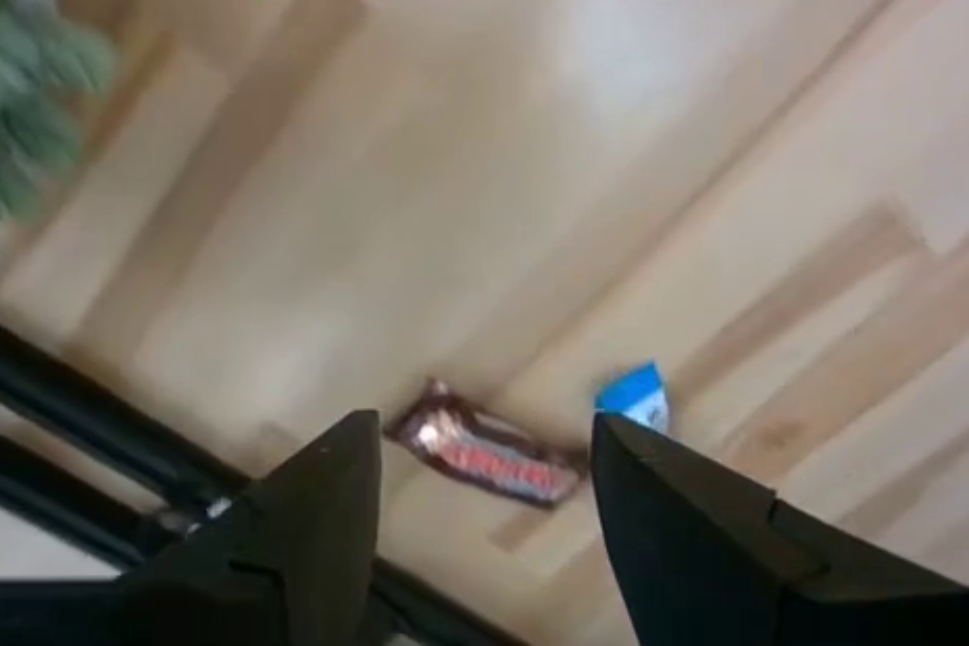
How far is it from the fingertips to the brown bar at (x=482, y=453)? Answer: around 190 mm
